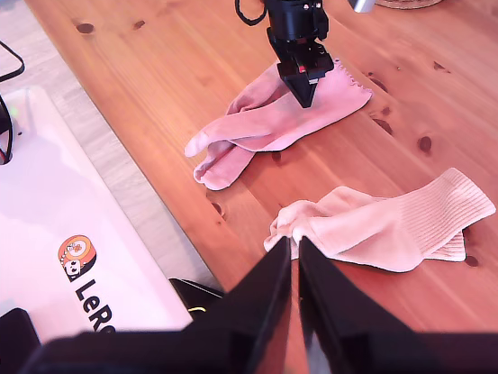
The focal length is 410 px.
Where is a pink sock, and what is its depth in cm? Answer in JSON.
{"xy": [358, 228], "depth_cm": 39.3}
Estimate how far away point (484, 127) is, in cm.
51.4
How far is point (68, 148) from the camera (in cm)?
50.7
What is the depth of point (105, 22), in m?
0.647
